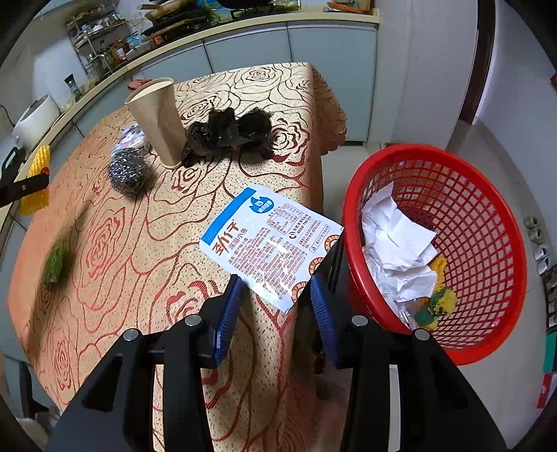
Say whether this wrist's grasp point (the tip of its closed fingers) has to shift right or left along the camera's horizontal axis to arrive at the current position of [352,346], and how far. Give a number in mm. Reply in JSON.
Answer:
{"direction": "right", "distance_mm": 27}

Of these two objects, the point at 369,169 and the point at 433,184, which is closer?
the point at 369,169

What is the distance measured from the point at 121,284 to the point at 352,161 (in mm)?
1161

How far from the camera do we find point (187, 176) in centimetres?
18.9

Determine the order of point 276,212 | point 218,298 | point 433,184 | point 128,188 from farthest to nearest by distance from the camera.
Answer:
point 433,184, point 128,188, point 276,212, point 218,298

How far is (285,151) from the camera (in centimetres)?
18.3

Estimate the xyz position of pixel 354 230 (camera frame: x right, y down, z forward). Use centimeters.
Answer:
(5.3, 0.1, 13.8)

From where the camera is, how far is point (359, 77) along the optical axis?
74.8 centimetres

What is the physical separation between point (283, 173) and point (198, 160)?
0.091 m

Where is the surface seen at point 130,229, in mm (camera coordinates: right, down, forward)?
(-137, 1, 168)

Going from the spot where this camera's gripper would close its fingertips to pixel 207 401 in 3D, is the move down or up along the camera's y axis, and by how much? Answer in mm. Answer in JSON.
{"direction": "down", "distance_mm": 66}

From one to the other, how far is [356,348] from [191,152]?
0.200 meters

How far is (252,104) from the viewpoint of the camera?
0.805 feet

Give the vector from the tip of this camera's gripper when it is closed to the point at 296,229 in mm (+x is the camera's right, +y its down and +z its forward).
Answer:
(12, -36, 11)

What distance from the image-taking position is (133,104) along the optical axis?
13.9 cm

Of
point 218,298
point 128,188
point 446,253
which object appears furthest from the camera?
point 446,253

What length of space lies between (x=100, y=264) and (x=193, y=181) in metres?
0.126

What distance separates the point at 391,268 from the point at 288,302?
0.134 meters

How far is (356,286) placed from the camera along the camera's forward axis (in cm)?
12.5

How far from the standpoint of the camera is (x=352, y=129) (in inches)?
40.55

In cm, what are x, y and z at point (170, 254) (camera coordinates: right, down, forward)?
(-8.0, 2.0, 14.7)

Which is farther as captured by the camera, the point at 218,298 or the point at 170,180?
the point at 170,180

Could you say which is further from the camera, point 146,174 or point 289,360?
point 146,174

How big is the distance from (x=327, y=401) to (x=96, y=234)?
356 millimetres

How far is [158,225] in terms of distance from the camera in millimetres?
164

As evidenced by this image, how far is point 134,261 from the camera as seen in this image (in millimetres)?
149

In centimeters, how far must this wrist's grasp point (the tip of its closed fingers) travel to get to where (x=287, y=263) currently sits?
1.6
